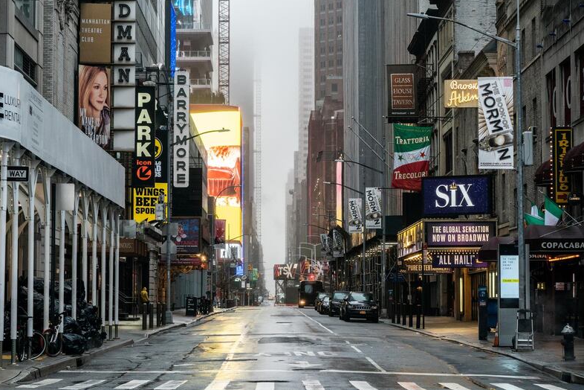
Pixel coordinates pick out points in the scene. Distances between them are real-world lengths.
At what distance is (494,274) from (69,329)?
88.3 feet

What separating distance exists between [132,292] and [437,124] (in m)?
23.4

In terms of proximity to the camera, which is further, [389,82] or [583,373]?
[389,82]

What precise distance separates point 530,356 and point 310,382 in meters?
9.68

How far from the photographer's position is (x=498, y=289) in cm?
2990

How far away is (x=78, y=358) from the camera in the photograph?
24123 mm

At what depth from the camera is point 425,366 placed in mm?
23250

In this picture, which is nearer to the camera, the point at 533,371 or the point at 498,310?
the point at 533,371

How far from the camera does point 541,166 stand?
34954 mm

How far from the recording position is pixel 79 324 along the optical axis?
28.0 metres

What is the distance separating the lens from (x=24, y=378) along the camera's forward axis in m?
19.4

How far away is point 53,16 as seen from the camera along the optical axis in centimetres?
4310

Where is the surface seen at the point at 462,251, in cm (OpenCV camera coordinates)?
(872, 287, 4902)

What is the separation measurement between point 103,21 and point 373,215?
24.3m

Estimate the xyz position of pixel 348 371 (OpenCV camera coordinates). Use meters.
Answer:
(1.26, 3.90, 21.22)

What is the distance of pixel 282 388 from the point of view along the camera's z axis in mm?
17504

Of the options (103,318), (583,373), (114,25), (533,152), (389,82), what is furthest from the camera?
(389,82)

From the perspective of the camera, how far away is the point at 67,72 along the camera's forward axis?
46.5 meters

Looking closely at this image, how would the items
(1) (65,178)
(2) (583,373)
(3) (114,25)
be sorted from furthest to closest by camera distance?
(3) (114,25) > (1) (65,178) > (2) (583,373)

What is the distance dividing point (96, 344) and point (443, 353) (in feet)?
33.6

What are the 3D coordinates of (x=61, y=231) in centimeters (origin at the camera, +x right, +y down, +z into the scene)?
(-645, 103, 2682)

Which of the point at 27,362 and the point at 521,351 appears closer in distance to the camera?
the point at 27,362

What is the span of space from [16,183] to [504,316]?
51.0 ft
